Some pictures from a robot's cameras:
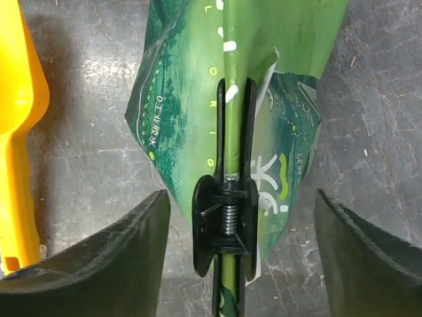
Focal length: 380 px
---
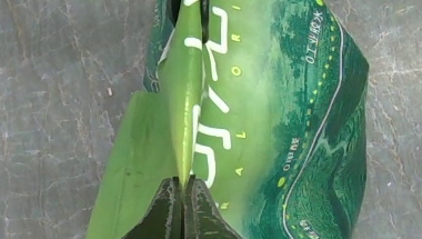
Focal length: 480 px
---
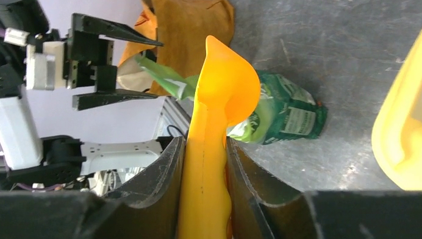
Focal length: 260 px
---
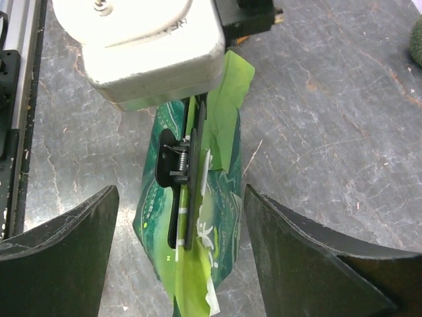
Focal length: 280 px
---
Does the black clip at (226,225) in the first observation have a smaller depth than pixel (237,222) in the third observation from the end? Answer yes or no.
yes
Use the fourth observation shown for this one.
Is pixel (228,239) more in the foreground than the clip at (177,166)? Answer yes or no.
no
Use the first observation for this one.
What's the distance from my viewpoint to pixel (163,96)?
190 millimeters
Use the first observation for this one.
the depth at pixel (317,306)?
315 millimeters
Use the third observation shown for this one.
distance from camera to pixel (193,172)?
118 millimeters
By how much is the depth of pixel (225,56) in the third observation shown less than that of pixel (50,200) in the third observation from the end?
176 millimeters
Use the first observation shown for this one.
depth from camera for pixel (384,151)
317 millimeters
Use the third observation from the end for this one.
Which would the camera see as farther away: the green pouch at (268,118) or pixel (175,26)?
the green pouch at (268,118)
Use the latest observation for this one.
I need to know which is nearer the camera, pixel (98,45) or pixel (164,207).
pixel (98,45)
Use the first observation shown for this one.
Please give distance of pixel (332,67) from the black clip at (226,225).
235 millimeters
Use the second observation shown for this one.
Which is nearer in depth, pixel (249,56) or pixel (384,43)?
pixel (249,56)
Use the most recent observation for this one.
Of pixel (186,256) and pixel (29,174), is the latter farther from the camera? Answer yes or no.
yes
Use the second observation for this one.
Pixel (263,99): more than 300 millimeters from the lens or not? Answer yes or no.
no
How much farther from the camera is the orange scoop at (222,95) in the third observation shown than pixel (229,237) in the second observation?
81 millimeters
